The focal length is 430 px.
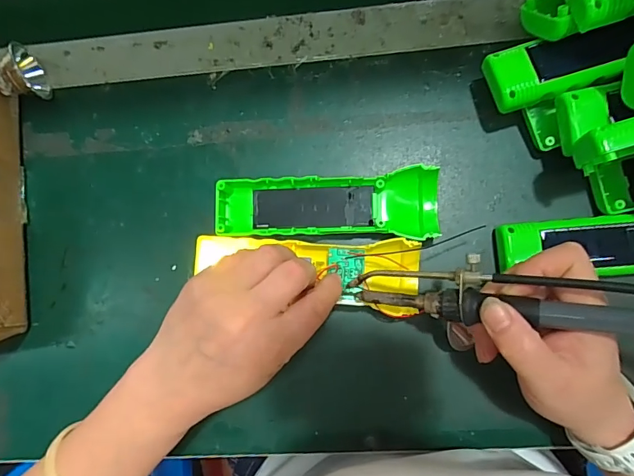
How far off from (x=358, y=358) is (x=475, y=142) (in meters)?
0.185

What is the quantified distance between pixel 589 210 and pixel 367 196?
161mm

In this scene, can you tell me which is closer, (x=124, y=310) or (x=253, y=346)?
(x=253, y=346)

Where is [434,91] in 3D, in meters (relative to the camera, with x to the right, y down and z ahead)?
(0.091, -0.113, 0.333)

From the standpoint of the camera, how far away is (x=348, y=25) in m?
0.344

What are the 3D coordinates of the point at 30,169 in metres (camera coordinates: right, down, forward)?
(-0.238, -0.057, 0.357)

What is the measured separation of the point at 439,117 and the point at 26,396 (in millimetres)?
390

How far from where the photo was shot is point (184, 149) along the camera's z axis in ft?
1.144

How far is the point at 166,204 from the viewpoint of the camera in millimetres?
345

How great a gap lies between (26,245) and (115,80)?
0.501 feet

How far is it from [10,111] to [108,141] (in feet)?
0.257

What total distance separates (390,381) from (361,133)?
0.621 feet

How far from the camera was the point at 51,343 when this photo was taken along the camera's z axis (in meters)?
0.344

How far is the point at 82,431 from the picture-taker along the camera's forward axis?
25.0 centimetres

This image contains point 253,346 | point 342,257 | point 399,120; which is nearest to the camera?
point 253,346

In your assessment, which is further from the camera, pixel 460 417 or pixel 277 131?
pixel 277 131

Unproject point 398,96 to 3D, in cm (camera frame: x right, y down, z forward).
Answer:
(6.3, -11.0, 33.6)

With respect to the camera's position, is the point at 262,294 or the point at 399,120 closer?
the point at 262,294

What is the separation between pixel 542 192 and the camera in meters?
0.318

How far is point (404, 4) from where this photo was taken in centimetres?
34.0

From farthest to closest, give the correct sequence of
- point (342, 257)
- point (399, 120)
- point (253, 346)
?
point (399, 120) > point (342, 257) > point (253, 346)

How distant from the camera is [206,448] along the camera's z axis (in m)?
0.323

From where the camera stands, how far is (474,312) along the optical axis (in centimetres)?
24.4
